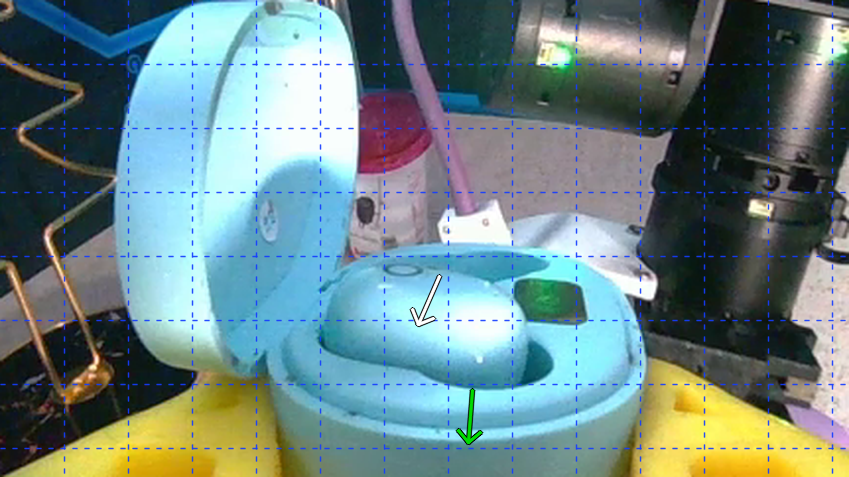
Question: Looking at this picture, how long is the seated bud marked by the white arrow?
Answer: 22 millimeters.

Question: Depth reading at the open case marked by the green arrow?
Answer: 68 millimeters.

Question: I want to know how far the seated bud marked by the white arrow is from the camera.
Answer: 78 millimeters.

